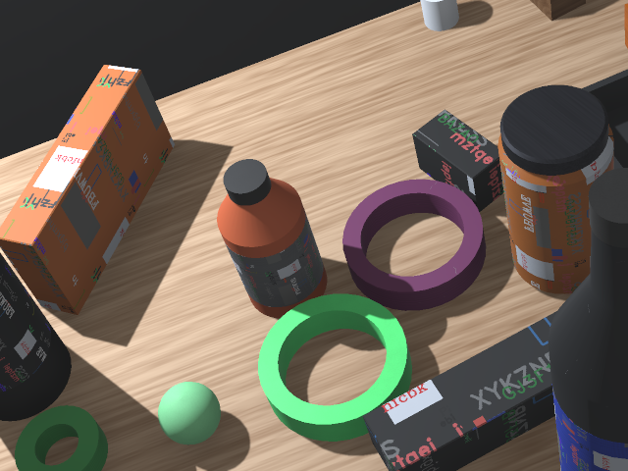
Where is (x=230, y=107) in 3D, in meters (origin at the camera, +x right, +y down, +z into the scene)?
(-0.072, -0.110, 1.013)

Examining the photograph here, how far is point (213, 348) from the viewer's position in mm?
864

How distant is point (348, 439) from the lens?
0.795 m

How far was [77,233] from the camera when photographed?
88.8cm

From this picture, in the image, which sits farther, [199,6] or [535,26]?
[199,6]

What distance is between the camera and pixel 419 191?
0.882 metres

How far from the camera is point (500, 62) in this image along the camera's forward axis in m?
0.979

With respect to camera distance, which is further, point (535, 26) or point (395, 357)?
point (535, 26)

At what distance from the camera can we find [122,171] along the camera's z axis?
3.053ft

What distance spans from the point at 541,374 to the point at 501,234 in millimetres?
151

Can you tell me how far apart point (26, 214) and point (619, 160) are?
441 millimetres

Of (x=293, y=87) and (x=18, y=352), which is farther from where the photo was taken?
(x=293, y=87)

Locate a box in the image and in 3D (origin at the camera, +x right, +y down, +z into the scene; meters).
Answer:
(459,158), at (0.107, -0.057, 0.870)

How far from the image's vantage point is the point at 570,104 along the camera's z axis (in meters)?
0.742

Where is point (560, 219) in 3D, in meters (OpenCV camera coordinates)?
(0.158, -0.010, 0.756)

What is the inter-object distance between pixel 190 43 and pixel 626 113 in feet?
1.941

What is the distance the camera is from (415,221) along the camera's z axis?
0.896 metres
